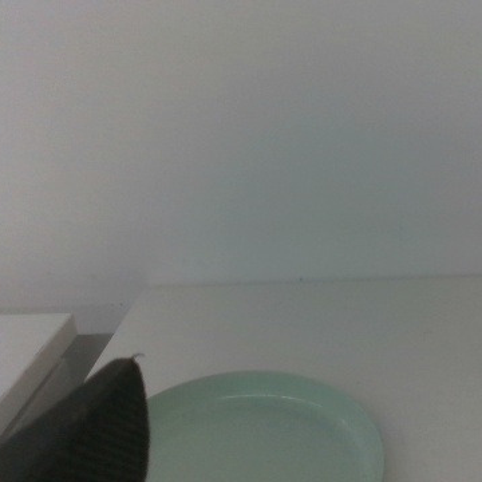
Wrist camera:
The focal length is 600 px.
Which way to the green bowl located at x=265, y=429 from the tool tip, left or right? left
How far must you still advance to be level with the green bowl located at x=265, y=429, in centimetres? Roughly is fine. 25
